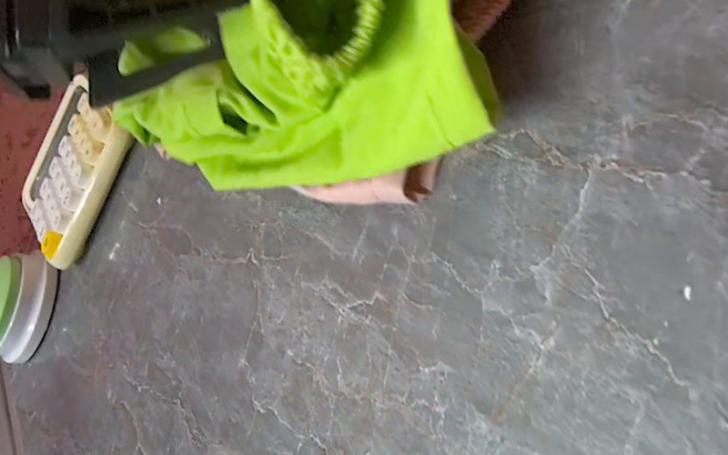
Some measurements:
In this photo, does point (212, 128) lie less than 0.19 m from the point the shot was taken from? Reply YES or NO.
NO
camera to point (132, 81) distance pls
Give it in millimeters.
314 mm
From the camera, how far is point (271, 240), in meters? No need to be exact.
0.35 m
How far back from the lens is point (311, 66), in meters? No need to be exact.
0.23 m
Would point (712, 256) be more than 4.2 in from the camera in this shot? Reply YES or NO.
YES
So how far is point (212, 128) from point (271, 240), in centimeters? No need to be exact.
7 cm
